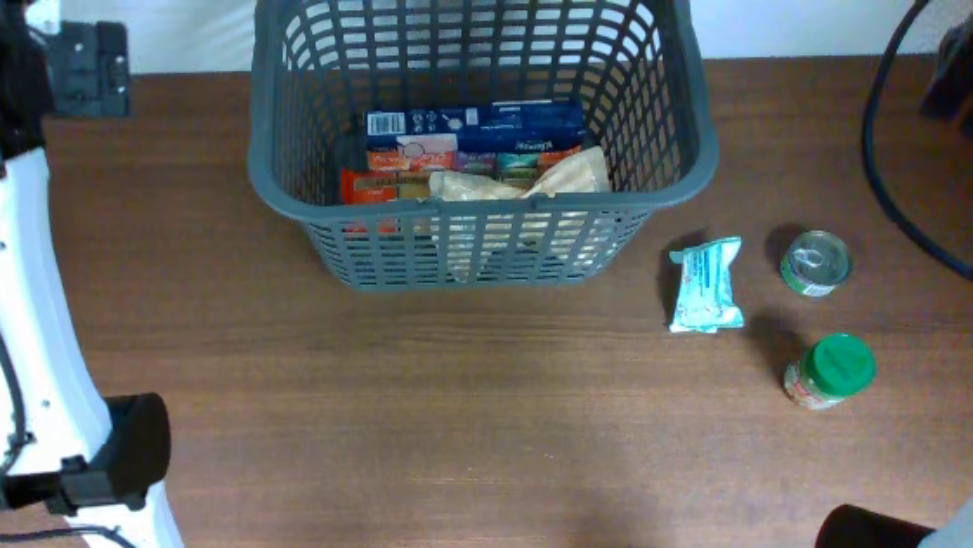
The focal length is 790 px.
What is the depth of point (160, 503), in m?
0.587
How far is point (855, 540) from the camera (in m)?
0.469
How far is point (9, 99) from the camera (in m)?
0.386
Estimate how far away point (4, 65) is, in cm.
38.3
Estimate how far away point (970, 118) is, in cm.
46.9
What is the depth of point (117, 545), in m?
0.573
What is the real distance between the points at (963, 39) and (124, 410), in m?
0.566
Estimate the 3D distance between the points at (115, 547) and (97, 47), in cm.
35.5
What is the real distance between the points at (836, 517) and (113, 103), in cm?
57.1
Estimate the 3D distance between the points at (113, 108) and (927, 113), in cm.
55.1
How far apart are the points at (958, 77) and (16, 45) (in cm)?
53.2
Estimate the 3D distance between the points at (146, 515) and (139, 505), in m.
0.019
